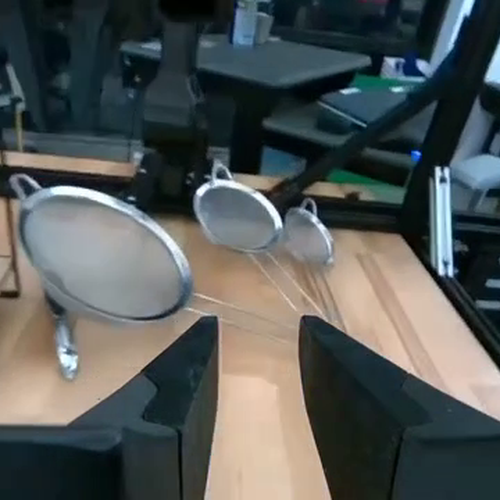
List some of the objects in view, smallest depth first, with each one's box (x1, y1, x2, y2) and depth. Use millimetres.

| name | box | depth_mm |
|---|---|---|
| metal mesh strainer | [10, 174, 193, 322] | 456 |
| metal mesh strainer | [283, 199, 335, 265] | 585 |
| metal mesh strainer | [193, 162, 282, 251] | 591 |
| black table | [262, 103, 414, 186] | 893 |
| black table | [121, 35, 371, 174] | 909 |

